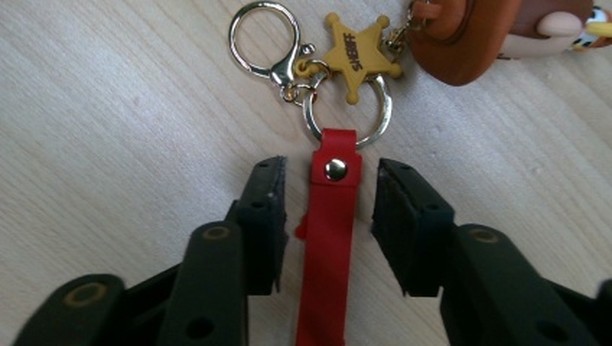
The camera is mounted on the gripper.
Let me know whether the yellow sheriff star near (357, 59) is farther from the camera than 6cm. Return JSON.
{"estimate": true}
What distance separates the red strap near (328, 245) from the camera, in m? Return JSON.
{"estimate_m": 0.093}
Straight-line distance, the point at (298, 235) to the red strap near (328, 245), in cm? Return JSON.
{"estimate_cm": 1.9}
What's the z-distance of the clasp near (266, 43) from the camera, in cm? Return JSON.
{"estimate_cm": 10.3}
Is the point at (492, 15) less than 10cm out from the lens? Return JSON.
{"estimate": true}
